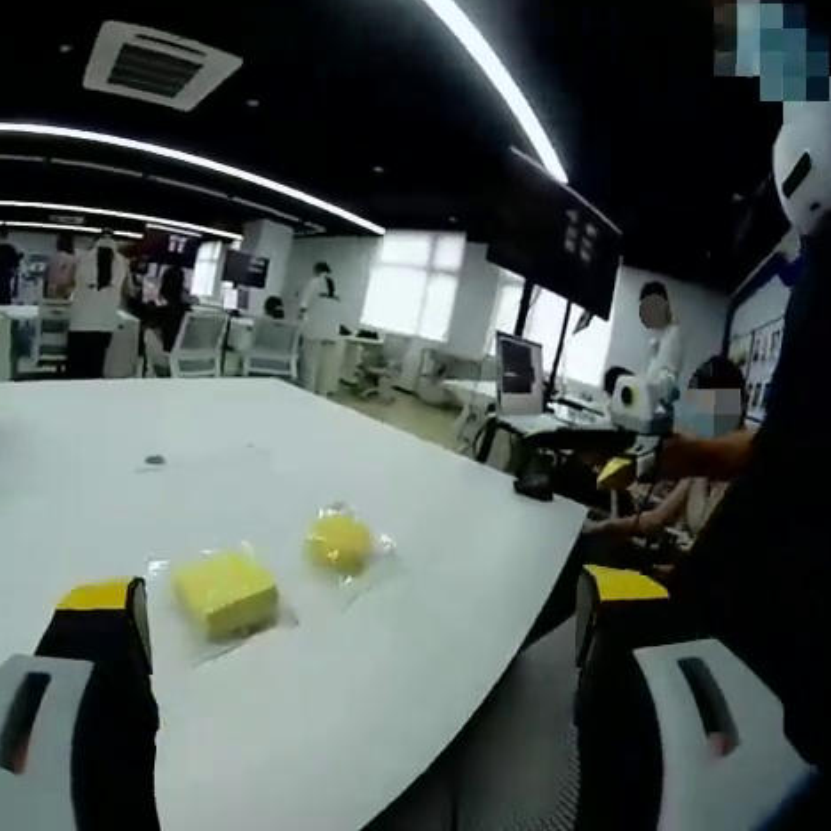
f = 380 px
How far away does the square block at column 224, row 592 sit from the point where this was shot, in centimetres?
approx. 29.6 cm

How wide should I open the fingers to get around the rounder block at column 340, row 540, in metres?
approx. 0.078 m

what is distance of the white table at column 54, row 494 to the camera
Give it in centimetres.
approx. 39.1 cm

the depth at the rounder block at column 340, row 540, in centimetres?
approx. 43.3 cm

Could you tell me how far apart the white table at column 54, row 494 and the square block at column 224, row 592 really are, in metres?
approx. 0.330 m

